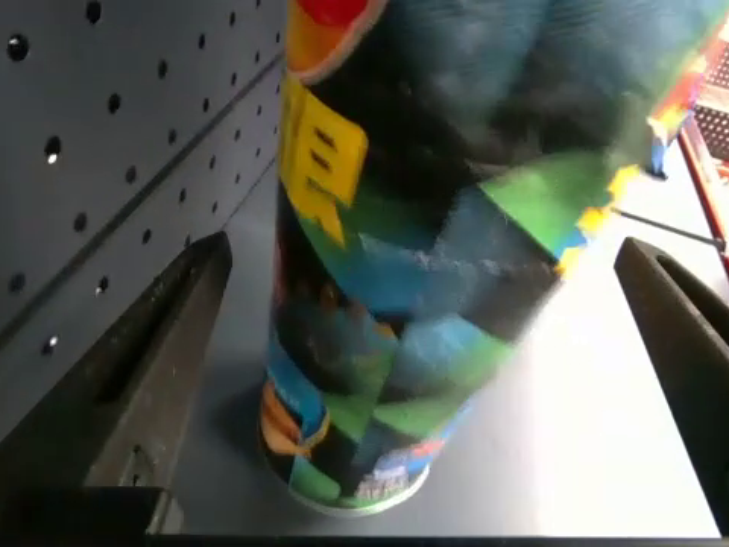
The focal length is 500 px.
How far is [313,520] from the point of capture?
153 millimetres

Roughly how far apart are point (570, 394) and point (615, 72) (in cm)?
16.1

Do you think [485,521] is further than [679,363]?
Yes

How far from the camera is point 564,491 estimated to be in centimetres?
16.7

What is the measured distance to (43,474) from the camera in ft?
0.217

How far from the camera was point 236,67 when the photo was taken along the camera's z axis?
209 millimetres

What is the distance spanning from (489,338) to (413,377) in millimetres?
19

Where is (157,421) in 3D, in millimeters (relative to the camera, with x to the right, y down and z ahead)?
(-35, 25, 86)

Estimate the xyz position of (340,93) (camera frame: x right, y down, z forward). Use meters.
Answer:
(-0.003, -0.027, 0.075)

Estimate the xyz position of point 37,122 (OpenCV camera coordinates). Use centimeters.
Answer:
(-7.6, -3.5, 11.9)

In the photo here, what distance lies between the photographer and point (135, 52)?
0.145 m

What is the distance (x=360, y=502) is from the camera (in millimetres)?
148

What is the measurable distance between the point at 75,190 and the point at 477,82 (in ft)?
0.387

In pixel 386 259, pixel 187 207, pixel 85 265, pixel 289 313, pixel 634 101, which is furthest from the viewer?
pixel 187 207

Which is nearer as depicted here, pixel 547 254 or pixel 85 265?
pixel 547 254

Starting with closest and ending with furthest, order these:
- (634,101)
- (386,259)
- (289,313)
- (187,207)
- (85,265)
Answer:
(634,101)
(386,259)
(289,313)
(85,265)
(187,207)

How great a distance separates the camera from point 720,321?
9.2cm

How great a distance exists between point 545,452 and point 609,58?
0.493ft

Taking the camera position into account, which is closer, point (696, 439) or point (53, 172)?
point (696, 439)

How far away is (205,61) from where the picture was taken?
18.4 cm

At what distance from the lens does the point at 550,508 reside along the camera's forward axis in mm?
162

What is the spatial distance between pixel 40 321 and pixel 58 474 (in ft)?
0.291
